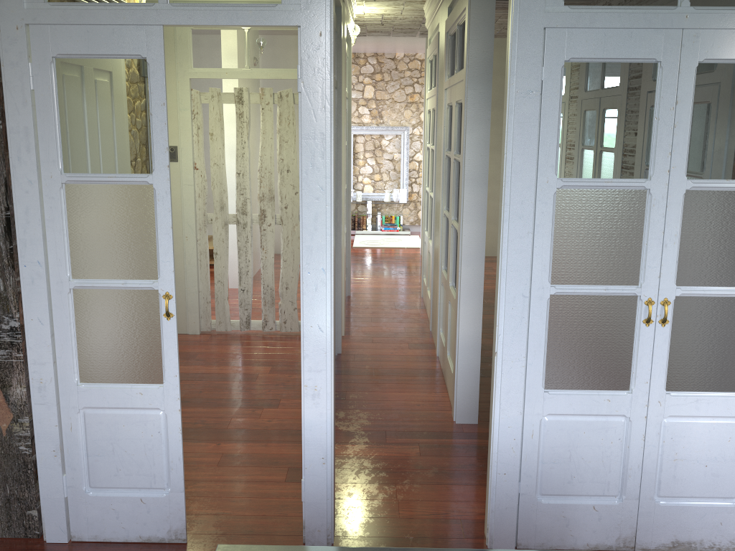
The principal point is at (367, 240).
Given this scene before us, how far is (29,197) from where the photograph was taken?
251cm

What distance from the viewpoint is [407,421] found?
3963mm

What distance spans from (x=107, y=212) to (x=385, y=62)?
8.60 metres

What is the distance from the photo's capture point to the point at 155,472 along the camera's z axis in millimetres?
2743

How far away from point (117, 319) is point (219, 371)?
2212 millimetres

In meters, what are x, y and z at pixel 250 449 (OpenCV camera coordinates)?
(-0.66, 1.19, 3.60)

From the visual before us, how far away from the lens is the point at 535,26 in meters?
2.37

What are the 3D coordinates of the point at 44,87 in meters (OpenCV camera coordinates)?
(-1.25, -0.59, 2.45)

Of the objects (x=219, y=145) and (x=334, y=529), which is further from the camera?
(x=219, y=145)

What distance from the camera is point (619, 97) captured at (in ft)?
8.00

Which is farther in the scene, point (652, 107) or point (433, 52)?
point (433, 52)

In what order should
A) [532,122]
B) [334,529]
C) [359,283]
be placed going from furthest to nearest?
1. [359,283]
2. [334,529]
3. [532,122]

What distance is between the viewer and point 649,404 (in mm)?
2641

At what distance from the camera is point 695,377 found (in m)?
2.63

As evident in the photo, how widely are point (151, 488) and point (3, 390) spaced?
29.4 inches

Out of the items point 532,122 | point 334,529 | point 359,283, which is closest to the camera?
point 532,122

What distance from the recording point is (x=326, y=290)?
2565 millimetres

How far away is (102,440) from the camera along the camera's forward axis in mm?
2719

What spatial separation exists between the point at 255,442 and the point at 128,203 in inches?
69.9

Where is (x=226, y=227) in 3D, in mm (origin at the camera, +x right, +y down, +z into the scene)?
(-1209, -111, 5448)

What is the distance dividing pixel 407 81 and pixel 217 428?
791cm

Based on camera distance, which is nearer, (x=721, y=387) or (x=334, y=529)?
(x=721, y=387)

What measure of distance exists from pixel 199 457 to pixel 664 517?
2.34 meters
